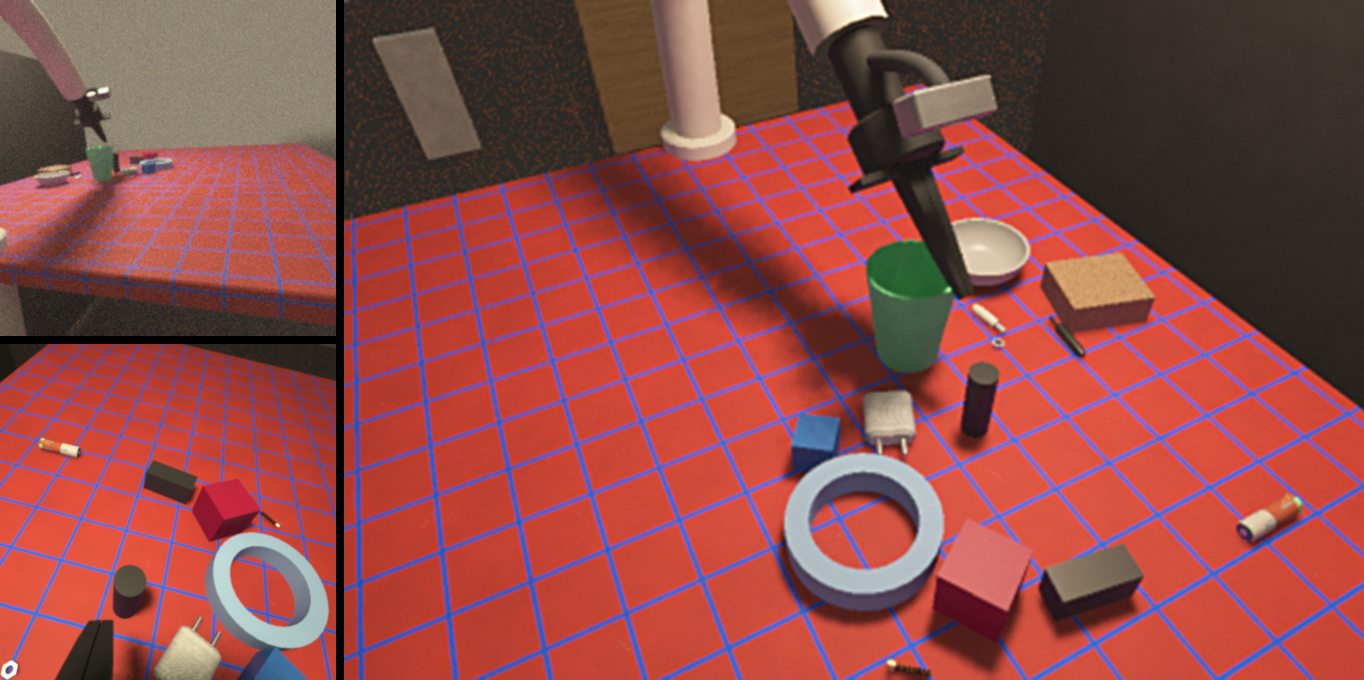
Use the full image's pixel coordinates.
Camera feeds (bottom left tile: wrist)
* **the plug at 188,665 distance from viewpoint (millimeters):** 187
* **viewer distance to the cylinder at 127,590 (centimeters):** 16.5
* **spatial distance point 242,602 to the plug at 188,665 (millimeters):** 84
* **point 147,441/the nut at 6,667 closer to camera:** nut at 6,667
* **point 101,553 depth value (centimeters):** 24.3
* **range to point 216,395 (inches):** 18.8
